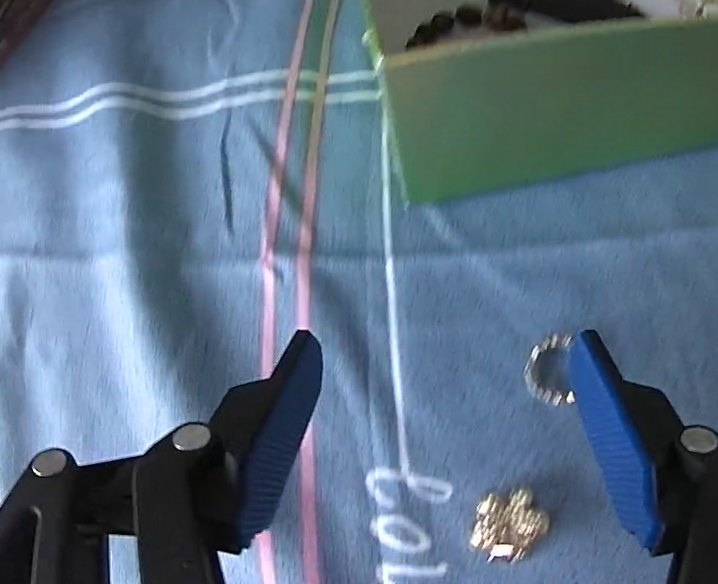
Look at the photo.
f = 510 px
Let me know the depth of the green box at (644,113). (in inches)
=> 5.8 in.
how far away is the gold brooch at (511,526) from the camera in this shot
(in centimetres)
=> 13.7 cm.
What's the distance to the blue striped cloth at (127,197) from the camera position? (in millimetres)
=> 216 mm.
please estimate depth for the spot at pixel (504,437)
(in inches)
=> 5.9 in.
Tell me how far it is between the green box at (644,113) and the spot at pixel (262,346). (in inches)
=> 6.2 in.
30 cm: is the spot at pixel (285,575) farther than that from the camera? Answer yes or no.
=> No.
